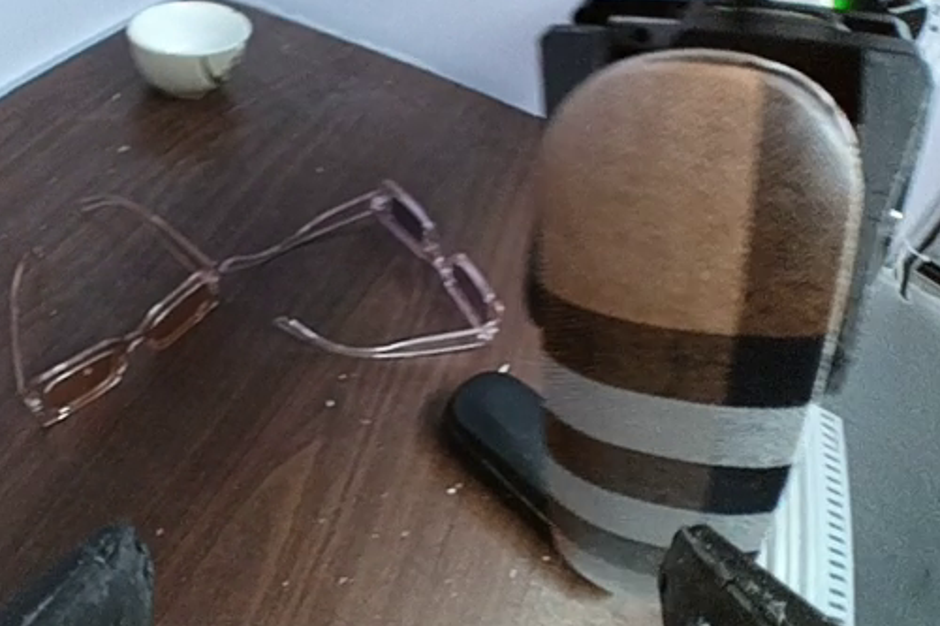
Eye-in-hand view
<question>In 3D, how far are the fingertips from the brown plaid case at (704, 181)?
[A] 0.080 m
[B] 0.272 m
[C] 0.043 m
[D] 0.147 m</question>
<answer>[A]</answer>
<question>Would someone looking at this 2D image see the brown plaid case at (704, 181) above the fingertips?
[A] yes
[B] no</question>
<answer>[A]</answer>
